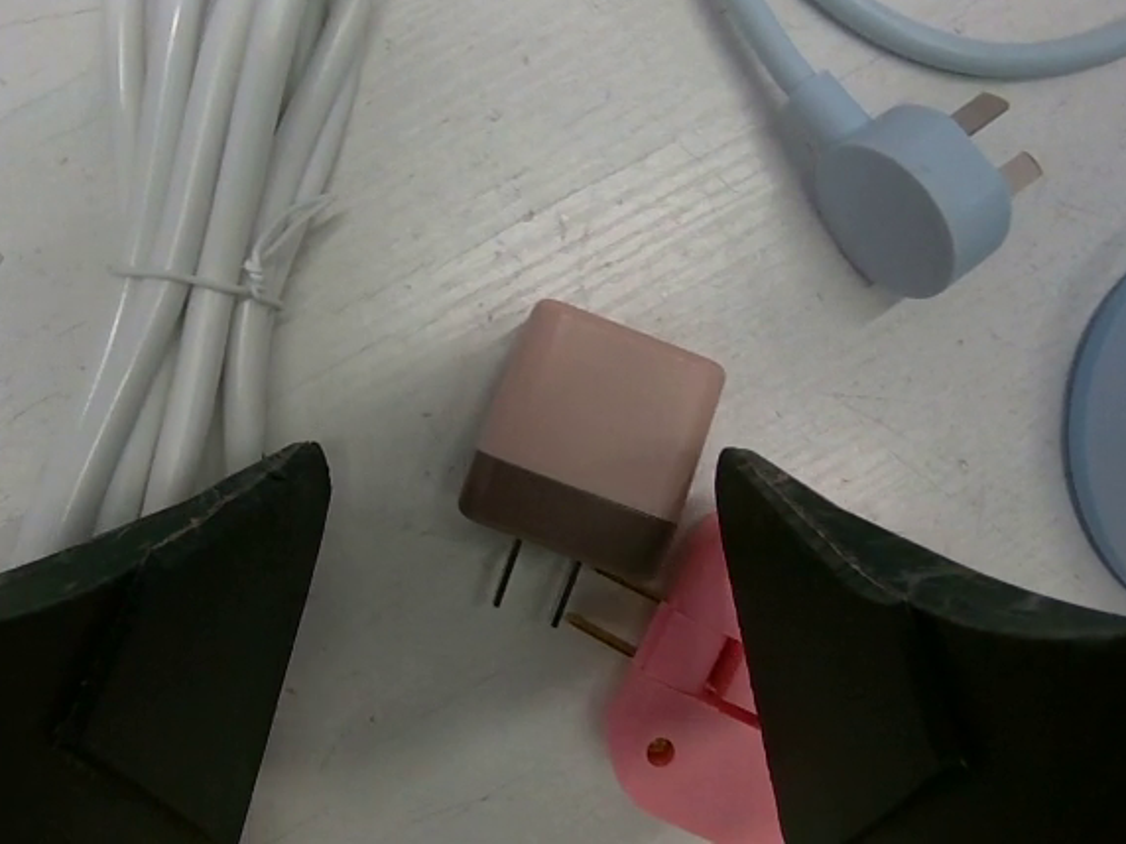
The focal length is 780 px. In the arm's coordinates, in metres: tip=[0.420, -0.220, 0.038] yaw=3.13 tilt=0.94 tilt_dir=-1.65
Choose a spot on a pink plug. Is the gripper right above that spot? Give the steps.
Pink plug: at (591, 441)
Spot straight below the gripper: (518, 466)
Error right in the image ≈ 0.014 m
Error up in the image ≈ 0.005 m
Image right, in the arm's axes = (cos(yaw), sin(yaw)) = (cos(3.13), sin(3.13)) = (-1.000, 0.012)
Image up, in the arm's axes = (-sin(yaw), cos(yaw)) = (-0.012, -1.000)
Move = error right · image right + error up · image up = 0.014 · (-1.000, 0.012) + 0.005 · (-0.012, -1.000) = (-0.014, -0.005) m
Target = tip + move = (0.420, -0.220) + (-0.014, -0.005) = (0.406, -0.225) m
Length of the move = √((-0.014)² + (-0.005)²) = 0.015 m
Lined up (within 0.02 m)? 0.015 < 0.02, so yes
